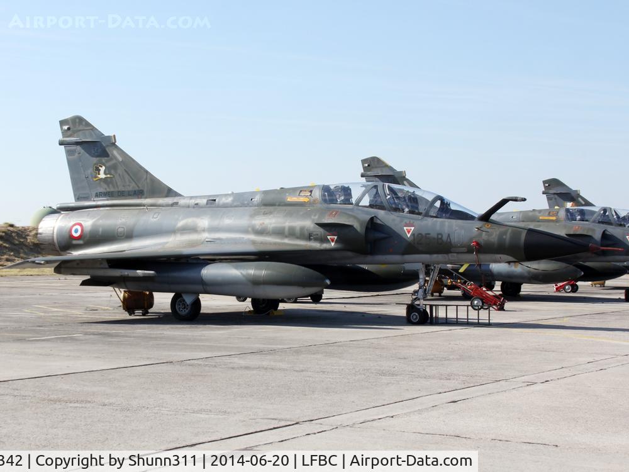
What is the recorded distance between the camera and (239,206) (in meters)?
19.1

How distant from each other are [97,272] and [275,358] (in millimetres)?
7836

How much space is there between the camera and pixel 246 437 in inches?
244

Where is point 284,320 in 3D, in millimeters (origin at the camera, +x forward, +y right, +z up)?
(17842, -684, -1922)

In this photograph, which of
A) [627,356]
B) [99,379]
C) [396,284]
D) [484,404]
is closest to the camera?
[484,404]

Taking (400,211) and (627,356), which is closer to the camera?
(627,356)

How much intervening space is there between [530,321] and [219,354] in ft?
29.2

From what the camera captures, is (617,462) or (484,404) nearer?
(617,462)

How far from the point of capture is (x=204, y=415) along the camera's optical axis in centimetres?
704

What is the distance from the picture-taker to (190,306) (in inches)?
689

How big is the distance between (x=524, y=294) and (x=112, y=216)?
54.6 feet

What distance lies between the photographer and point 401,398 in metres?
7.89

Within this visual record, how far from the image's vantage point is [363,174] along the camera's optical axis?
3326cm

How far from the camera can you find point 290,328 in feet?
51.7

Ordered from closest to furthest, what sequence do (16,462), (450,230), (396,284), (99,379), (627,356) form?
(16,462)
(99,379)
(627,356)
(450,230)
(396,284)

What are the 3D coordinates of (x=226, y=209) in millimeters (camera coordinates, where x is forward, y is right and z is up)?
(18650, -2100, 640)

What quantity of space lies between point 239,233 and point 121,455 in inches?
479

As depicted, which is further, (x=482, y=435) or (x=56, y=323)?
(x=56, y=323)

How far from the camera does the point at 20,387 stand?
334 inches

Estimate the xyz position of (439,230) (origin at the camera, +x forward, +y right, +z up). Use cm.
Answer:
(1579, 254, 11)

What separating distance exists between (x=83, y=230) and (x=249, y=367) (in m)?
11.2

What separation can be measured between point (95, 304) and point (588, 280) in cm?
1650

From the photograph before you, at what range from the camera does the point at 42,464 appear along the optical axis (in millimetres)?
5451
